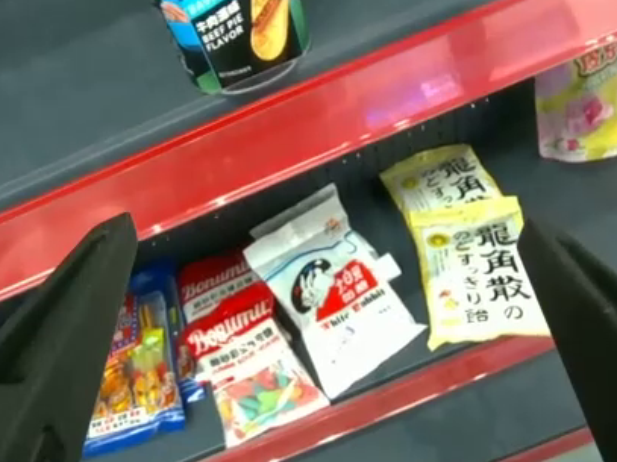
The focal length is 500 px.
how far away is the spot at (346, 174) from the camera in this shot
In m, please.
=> 0.716 meters.
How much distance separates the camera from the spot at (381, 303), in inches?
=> 22.8 inches.
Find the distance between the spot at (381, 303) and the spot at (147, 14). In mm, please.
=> 388 millimeters.
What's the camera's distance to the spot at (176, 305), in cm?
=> 67.1 centimeters.
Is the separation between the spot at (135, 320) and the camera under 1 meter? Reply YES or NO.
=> YES.
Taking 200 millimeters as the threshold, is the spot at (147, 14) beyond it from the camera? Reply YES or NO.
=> YES.
